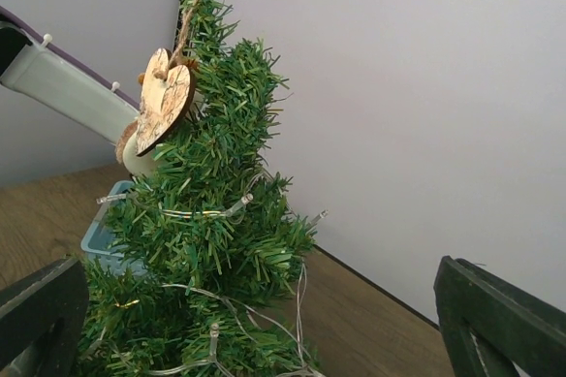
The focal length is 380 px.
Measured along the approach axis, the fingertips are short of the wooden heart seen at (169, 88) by 178 millimeters.
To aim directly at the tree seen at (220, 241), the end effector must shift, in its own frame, down.
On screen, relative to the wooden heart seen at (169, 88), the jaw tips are lower.
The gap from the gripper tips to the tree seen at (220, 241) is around 136 millimeters.
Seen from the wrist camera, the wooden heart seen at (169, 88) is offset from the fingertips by 62 millimeters left.
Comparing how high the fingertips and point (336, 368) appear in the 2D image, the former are higher.
